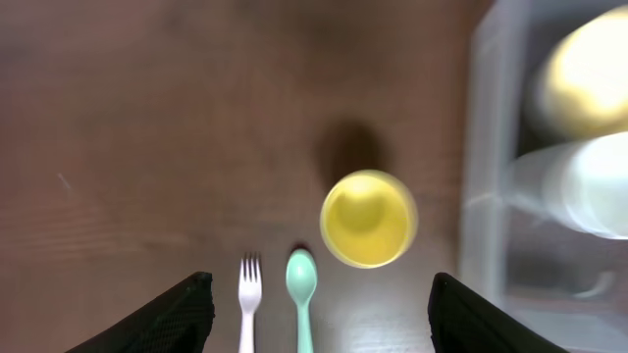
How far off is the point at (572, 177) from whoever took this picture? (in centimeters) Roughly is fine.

23

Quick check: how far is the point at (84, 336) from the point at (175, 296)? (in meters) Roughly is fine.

0.40

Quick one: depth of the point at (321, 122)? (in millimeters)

352

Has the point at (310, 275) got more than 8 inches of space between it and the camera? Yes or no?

Yes

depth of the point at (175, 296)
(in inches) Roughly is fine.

3

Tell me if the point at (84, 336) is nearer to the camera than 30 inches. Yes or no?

Yes

